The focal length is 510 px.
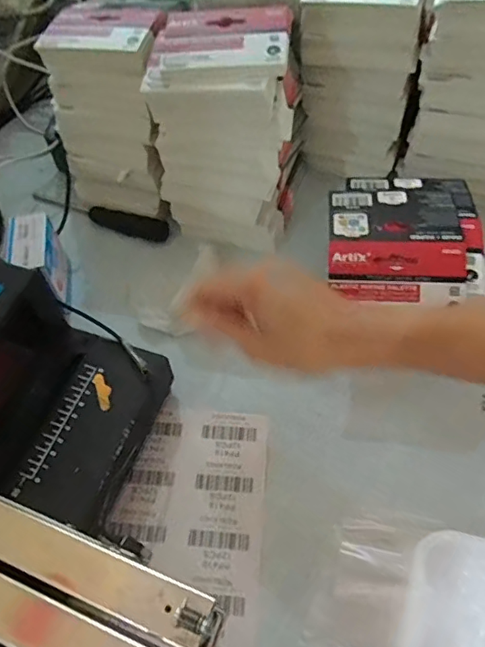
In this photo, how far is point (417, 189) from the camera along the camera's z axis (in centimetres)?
44.0

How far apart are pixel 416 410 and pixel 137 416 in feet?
0.73

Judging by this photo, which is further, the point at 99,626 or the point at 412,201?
the point at 412,201

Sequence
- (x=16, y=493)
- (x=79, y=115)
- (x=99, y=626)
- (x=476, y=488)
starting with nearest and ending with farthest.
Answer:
(x=99, y=626), (x=16, y=493), (x=476, y=488), (x=79, y=115)

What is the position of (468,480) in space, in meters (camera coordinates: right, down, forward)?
(0.165, 0.115, 0.381)

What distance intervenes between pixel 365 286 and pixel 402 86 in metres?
0.22

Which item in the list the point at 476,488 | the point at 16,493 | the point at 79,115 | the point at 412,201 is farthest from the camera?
the point at 79,115

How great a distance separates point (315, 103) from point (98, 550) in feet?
1.47

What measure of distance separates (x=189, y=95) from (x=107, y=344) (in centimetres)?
20.9

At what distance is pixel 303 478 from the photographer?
0.38 meters

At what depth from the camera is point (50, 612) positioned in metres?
0.25

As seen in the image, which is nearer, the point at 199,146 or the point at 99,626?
the point at 99,626

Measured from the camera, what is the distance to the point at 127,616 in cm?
24.2

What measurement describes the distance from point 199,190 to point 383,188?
0.536 feet

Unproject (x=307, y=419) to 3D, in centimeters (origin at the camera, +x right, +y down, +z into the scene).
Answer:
(5.2, 7.7, 41.3)

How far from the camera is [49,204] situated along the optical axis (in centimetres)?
55.9

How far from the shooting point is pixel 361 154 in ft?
1.77

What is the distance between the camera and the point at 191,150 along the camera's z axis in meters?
0.45

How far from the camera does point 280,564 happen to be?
353 mm

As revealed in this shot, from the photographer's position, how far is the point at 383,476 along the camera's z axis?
38.3cm

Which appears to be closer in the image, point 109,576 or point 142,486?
point 109,576

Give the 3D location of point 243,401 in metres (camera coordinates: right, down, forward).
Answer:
(0.001, 0.065, 0.423)

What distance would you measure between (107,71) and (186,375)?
273mm
